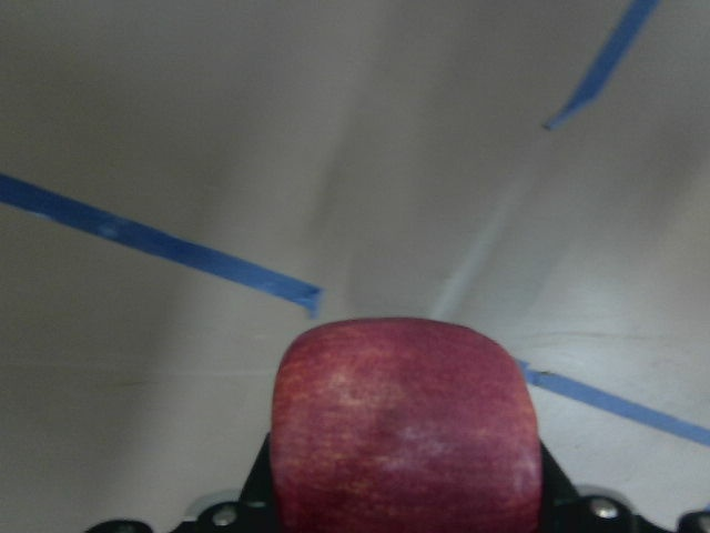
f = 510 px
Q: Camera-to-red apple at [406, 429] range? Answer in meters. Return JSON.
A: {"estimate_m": 0.123}
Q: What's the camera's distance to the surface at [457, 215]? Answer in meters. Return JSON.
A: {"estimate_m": 0.187}
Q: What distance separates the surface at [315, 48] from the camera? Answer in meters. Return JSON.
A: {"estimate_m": 0.160}
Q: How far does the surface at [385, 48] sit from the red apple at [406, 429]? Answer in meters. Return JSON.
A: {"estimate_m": 0.115}
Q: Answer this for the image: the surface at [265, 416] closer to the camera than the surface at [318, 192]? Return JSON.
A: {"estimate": false}
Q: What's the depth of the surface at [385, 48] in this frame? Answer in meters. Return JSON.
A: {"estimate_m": 0.163}
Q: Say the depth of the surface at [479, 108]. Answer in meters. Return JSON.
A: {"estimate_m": 0.175}
